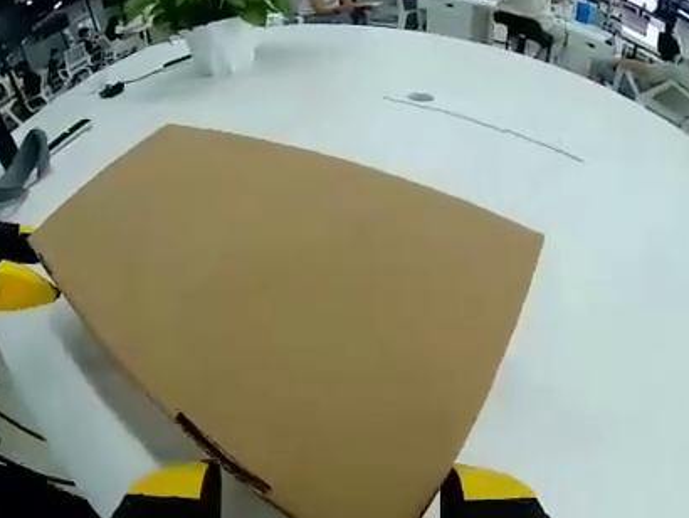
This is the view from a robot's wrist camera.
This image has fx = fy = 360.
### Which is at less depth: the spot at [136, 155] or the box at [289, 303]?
box at [289, 303]

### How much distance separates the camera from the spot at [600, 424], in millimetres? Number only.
182

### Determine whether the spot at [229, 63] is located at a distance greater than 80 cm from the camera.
No

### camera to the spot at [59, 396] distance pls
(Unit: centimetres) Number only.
17.7

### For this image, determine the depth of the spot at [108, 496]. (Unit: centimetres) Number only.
13.8

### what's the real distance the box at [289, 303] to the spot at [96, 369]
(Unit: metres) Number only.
0.177

